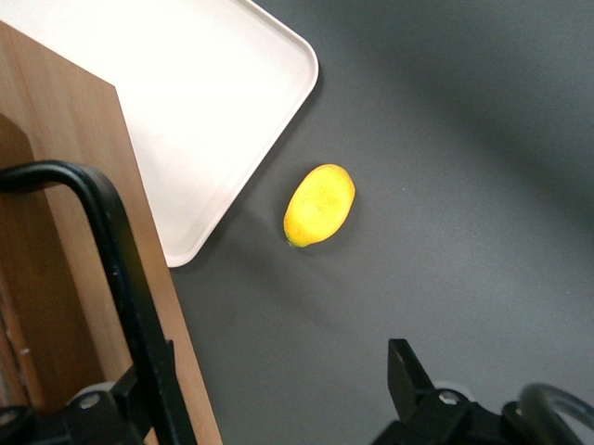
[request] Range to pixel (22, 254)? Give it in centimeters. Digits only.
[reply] 11.4
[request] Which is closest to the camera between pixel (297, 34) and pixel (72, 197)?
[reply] pixel (72, 197)
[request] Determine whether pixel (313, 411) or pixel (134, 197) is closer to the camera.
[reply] pixel (134, 197)
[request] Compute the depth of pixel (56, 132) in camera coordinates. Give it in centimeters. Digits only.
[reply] 14.5
